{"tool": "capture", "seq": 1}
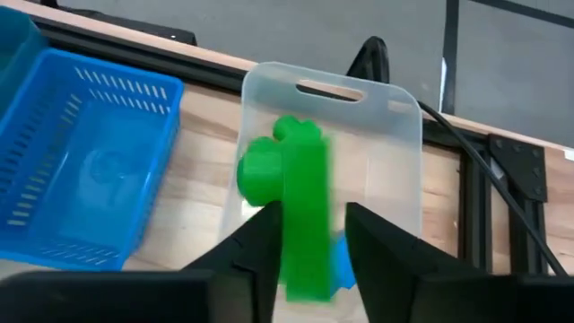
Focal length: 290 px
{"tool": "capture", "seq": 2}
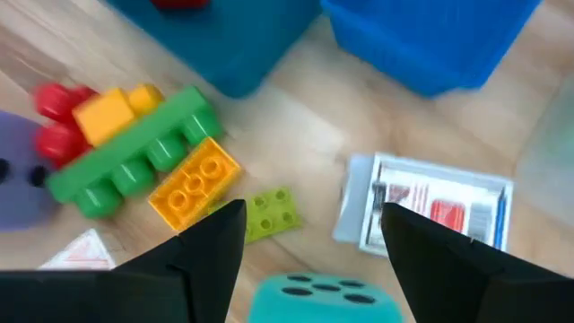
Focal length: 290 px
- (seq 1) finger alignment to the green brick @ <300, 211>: 0.005 m left, 0.002 m up
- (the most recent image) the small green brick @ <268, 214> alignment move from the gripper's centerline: 0.024 m left, 0.053 m down
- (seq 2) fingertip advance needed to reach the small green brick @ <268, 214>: 0.089 m
